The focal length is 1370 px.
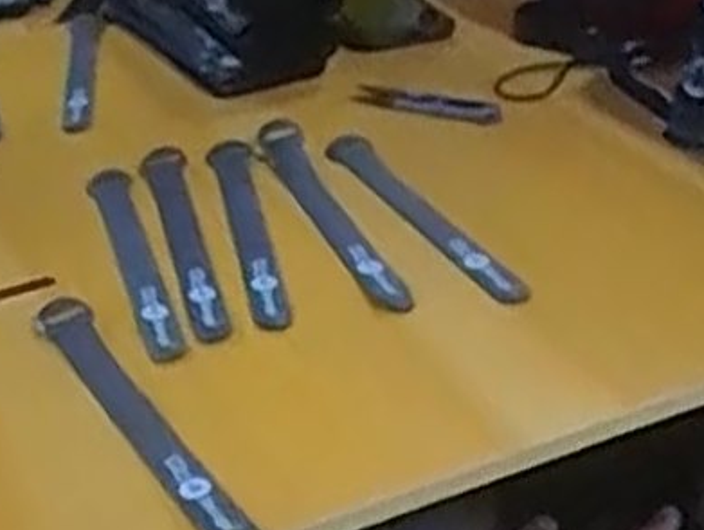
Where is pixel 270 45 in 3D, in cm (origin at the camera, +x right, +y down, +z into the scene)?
(-6.2, -16.7, 103.8)

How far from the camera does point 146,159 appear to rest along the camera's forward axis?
88.6 centimetres

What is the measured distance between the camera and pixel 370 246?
2.510 feet

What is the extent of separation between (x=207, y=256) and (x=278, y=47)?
1.053ft

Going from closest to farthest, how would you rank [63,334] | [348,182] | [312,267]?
[63,334] < [312,267] < [348,182]

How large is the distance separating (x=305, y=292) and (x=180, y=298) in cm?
6.7

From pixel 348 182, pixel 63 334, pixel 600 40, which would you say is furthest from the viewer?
pixel 600 40

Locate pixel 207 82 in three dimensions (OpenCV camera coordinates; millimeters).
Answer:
(-110, -139, 1035)

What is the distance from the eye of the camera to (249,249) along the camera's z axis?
0.770 metres

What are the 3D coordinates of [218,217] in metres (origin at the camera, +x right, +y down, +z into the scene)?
(-0.080, -0.029, 0.819)

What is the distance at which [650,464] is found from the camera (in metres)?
1.204

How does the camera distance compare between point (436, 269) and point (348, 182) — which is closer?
point (436, 269)

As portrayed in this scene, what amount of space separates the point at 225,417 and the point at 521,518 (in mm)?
550

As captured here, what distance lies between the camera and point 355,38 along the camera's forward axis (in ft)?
3.517

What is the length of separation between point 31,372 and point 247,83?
0.364 meters

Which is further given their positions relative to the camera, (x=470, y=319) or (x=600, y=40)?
(x=600, y=40)

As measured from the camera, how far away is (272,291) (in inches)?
28.98

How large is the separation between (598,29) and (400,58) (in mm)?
155

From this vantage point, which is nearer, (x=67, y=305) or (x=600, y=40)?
(x=67, y=305)

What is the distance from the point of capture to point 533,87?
1.018 m

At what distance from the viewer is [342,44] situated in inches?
41.92

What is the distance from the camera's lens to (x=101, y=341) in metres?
0.689

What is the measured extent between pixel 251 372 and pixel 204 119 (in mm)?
296
